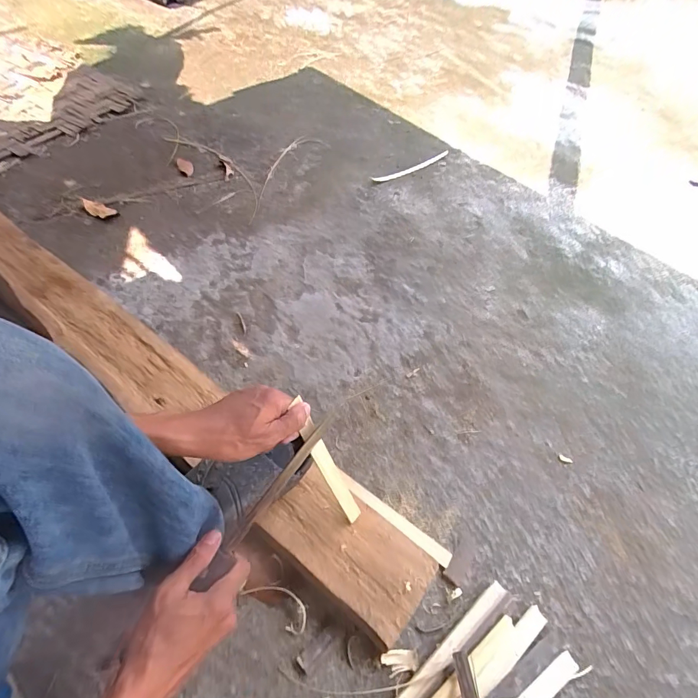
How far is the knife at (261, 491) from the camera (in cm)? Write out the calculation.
Edge pixels: (333, 410), (196, 591)
True size across the view ≈ 24.1 cm
Size in pixels = √((333 - 196)² + (591 - 410)²) = 227 px
Focal length ≈ 400 px
Distance from the camera = focal length × true size / size in pixels = 400 × 24.1 / 227 = 42.5 cm
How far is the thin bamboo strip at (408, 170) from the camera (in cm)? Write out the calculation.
Edge pixels: (373, 182), (448, 154)
True size across the view ≈ 22.7 cm
Size in pixels = √((448 - 373)² + (182 - 154)²) = 80 px
Distance from the camera = focal length × true size / size in pixels = 400 × 22.7 / 80 = 113.5 cm
